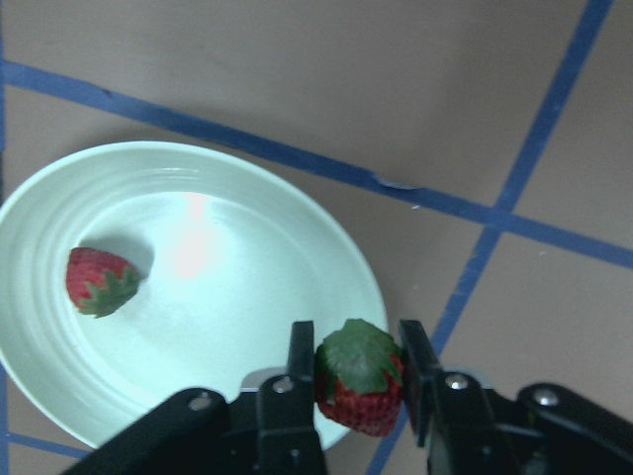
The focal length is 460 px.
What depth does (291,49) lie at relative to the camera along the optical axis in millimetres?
195

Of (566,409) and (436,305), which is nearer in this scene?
(566,409)

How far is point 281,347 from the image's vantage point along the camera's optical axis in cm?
25.3

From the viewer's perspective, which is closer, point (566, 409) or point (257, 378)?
point (566, 409)

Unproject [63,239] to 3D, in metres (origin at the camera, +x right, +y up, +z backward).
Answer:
(-0.127, -0.002, -0.224)

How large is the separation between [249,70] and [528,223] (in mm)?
149

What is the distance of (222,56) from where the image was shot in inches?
7.74

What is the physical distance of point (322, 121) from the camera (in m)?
0.207

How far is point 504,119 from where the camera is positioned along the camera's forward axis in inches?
8.05

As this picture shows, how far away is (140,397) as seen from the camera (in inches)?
10.60

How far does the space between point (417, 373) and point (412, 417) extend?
18mm

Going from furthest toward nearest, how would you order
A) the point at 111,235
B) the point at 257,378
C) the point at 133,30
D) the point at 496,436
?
the point at 111,235 → the point at 133,30 → the point at 257,378 → the point at 496,436

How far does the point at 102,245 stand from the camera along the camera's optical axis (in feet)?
0.750

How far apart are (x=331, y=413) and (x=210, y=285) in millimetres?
124

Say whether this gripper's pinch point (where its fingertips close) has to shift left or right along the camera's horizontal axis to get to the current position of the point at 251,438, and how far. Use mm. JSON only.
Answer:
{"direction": "left", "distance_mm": 25}

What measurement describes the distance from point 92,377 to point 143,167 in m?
0.136

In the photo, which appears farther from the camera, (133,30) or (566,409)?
(133,30)

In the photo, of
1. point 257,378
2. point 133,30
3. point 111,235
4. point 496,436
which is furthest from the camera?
point 111,235

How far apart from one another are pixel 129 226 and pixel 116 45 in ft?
0.268

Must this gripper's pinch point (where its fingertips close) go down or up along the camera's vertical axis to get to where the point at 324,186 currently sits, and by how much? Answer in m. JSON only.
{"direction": "up", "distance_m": 0.062}

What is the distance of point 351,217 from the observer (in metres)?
0.226

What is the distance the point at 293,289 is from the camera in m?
0.237

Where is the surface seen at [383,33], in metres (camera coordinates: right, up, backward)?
(0.024, 0.084, -0.192)

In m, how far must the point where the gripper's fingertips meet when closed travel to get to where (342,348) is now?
0.024

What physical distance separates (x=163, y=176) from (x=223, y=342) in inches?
3.89

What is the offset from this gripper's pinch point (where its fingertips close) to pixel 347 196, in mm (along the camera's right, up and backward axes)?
(0, 58, -62)

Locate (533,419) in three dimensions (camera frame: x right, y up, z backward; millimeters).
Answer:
(45, -40, -100)
